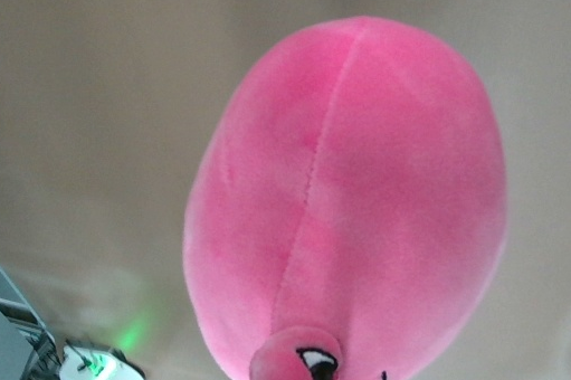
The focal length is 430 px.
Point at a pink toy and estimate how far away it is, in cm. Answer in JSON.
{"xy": [352, 201], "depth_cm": 15.2}
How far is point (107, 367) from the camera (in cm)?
104.9
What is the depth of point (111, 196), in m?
0.652
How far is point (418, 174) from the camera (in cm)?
15.7
